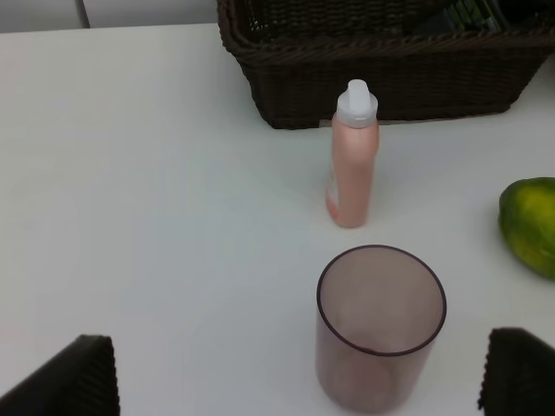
To make the cup bump the fruit @ (544, 221) by a sideways shove, should the shove go leftward or rightward, as the camera sees it? -> Rightward
Going by the picture, should the fruit @ (544, 221) be shifted left or right to make it more off-centre? -> Right
Would taping a card over the right half of the image leave the cup mostly uncovered? -> No
